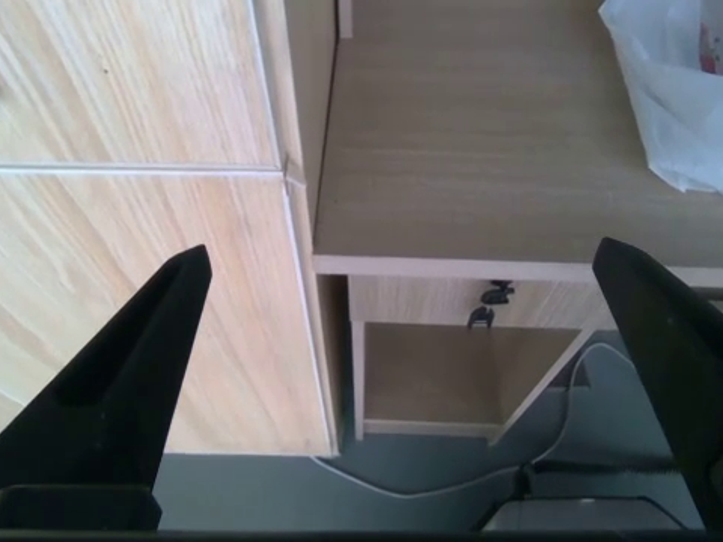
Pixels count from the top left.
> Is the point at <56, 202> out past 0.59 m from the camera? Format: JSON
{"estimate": false}
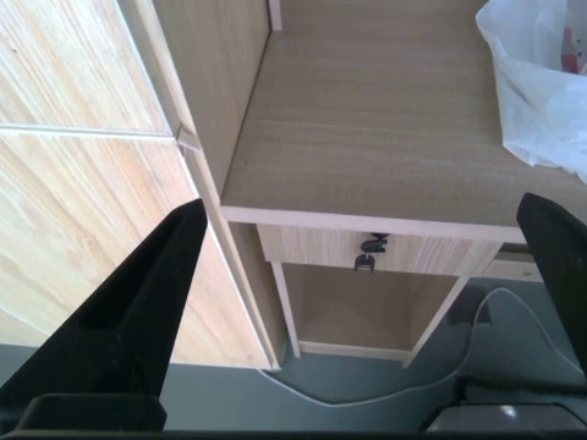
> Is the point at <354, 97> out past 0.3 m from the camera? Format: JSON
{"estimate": true}
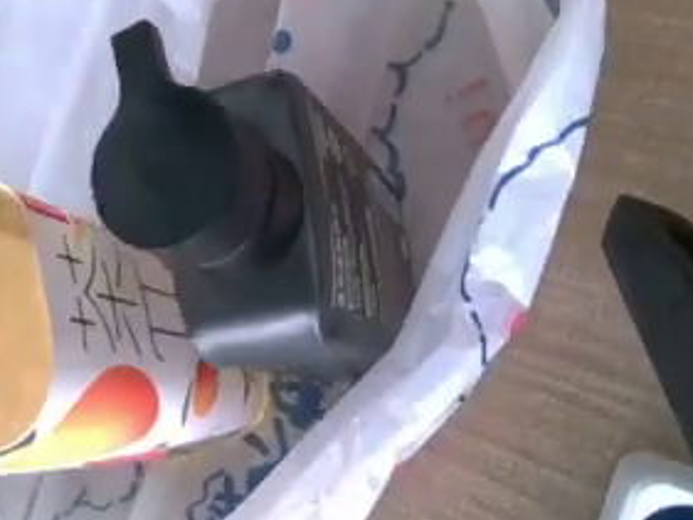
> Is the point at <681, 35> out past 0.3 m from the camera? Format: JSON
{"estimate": false}
